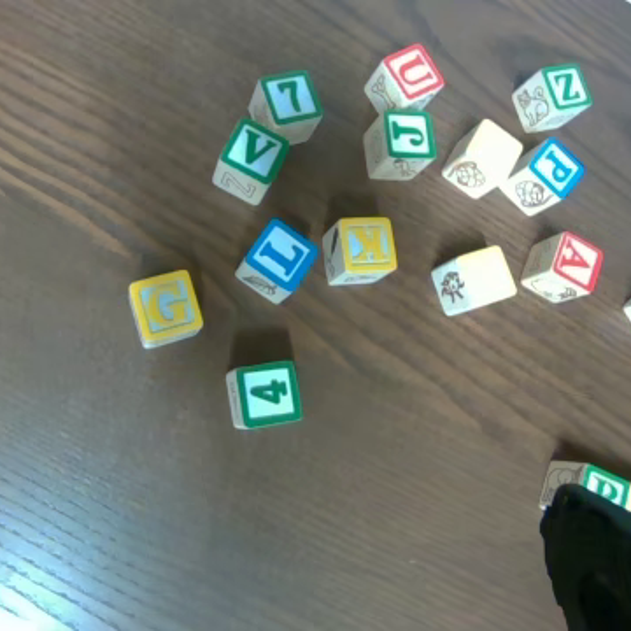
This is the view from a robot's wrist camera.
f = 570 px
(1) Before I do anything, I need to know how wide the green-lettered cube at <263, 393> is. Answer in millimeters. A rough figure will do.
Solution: Close to 34mm.
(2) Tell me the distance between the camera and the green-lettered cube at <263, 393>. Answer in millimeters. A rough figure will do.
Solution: Looks like 280mm.
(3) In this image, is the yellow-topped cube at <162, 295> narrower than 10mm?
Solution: No.
